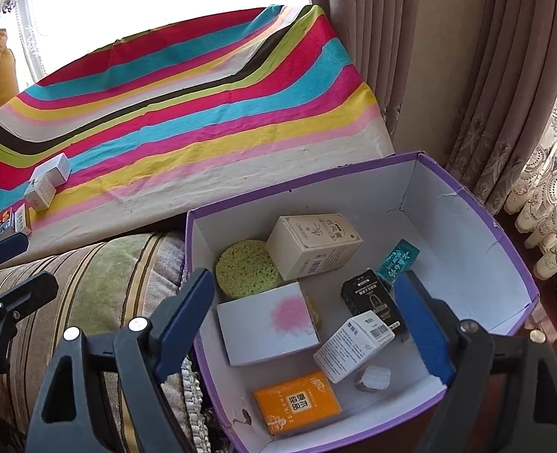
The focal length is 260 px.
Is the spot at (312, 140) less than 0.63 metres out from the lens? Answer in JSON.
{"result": true}
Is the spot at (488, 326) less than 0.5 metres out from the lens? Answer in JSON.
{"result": true}
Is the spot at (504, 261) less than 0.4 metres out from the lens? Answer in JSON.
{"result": true}
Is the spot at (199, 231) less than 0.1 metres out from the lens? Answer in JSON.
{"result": false}
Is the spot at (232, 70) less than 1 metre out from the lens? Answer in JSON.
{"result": true}
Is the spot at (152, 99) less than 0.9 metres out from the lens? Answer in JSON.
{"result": true}
